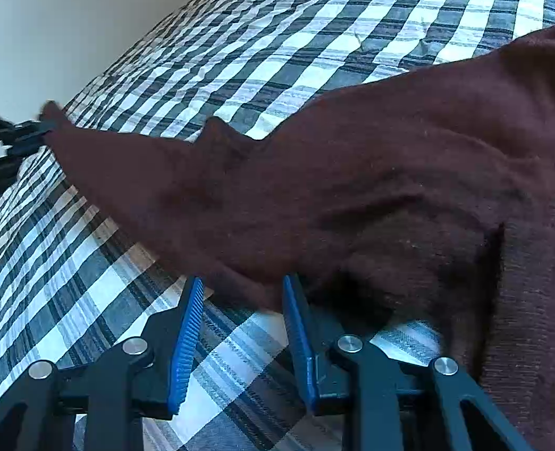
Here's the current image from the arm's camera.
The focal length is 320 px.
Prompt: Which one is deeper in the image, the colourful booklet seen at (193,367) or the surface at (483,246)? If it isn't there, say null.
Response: null

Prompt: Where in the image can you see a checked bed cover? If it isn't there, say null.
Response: (292,24)

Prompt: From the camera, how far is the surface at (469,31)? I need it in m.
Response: Maybe 0.164 m.

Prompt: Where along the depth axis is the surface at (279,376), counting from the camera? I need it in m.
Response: Close to 0.107 m.

